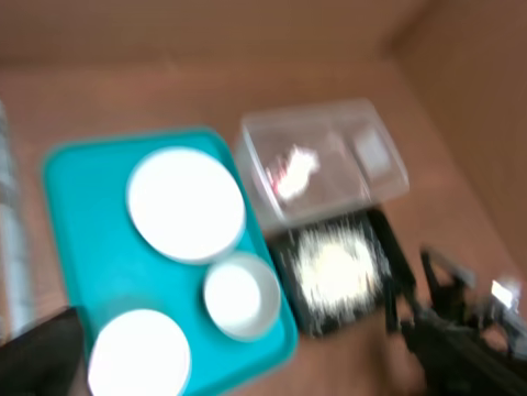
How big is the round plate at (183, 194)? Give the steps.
True size ≈ 19.4 cm
Edge pixels: (157, 151), (213, 258)
Apparent size = √((213 - 157)² + (258 - 151)²) = 121 px
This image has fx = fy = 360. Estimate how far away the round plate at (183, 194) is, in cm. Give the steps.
Depth = focal length × true size / apparent size = 360 × 19.4 / 121 = 57.7 cm
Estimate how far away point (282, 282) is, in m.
0.600
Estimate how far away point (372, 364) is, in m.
0.614
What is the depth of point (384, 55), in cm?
102.6
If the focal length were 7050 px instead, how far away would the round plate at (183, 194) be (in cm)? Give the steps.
Depth = focal length × true size / apparent size = 7050 × 19.4 / 121 = 1130.3 cm
